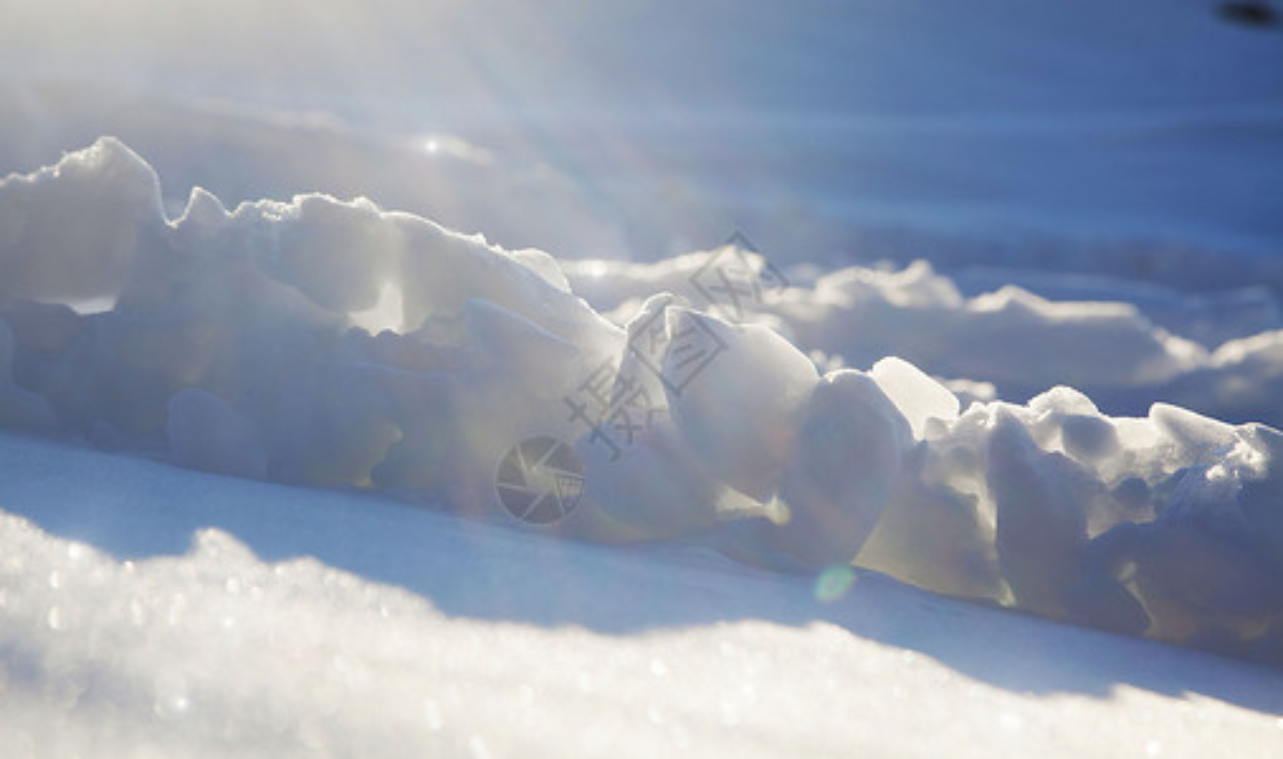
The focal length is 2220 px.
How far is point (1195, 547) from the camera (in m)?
1.40
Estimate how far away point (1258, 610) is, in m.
1.40
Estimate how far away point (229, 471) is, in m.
1.47
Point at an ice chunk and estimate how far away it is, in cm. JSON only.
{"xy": [1036, 514], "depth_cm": 142.8}
